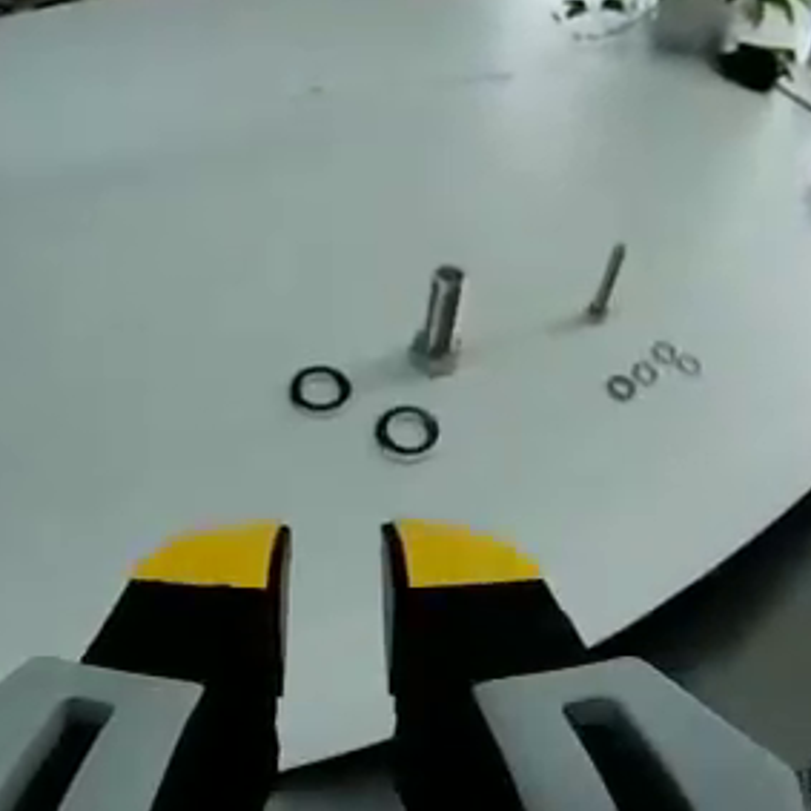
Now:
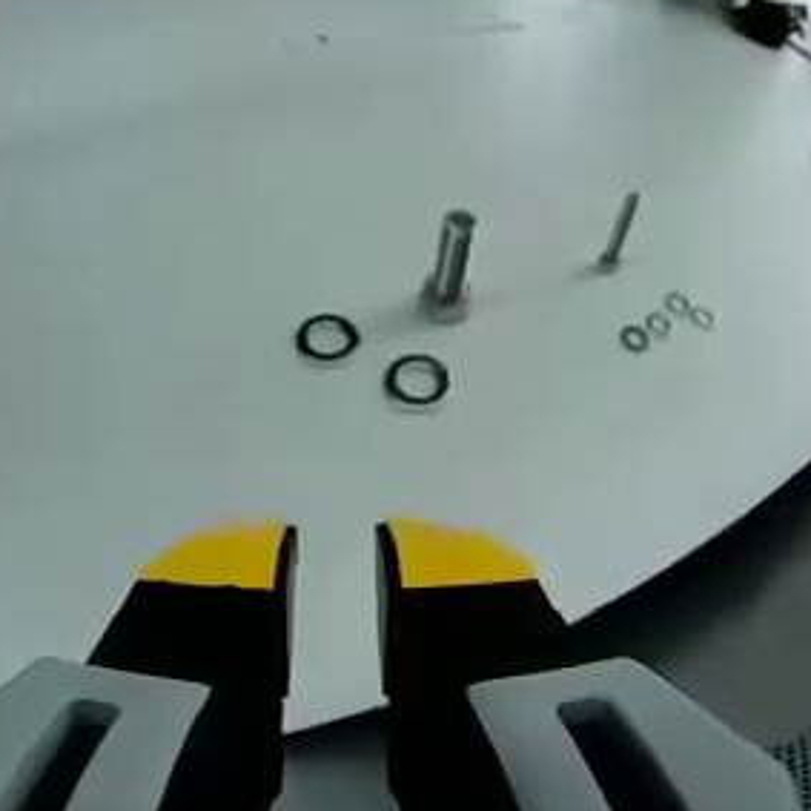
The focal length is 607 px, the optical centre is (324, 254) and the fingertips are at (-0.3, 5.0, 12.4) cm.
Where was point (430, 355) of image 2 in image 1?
[420, 406]
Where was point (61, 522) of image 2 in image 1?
[56, 562]
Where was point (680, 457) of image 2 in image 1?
[667, 501]
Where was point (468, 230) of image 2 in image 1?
[457, 284]
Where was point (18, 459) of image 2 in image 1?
[14, 500]
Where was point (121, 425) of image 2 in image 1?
[115, 469]
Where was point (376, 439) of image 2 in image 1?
[368, 487]
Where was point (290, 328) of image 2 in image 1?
[283, 379]
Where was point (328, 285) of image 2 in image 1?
[318, 337]
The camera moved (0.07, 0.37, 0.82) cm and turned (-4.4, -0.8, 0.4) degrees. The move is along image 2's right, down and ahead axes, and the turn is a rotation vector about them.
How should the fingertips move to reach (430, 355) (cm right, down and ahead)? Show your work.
In image 1: (420, 406)
Lens distortion: small
Corrected for the turn = (420, 406) rotated by (4.4, 0.8, -0.4) degrees = (428, 357)
Shift in x = 428 - 430 = -2 px, too small to triangulate
Depth by eye ~ 33.6 cm
Right of the camera ~ 6.0 cm
Down from the camera ~ 5.7 cm
From the fingertips = (right, down, depth) - fingertips = (6.0, 5.7, 33.6) - (-0.3, 5.0, 12.4) = (6.3, 0.7, 21.2) cm
Is that point where the fingertips would close? no
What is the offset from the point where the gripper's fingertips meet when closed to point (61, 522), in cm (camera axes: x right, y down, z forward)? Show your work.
In image 1: (56, 562)
Lens distortion: too large to triangulate
Depth by eye ~ 26.0 cm
Right of the camera ~ -13.0 cm
Down from the camera ~ 13.3 cm
From the fingertips = (right, down, depth) - fingertips = (-13.0, 13.3, 26.0) - (-0.3, 5.0, 12.4) = (-12.7, 8.3, 13.6) cm
Is that point where the fingertips would close? no
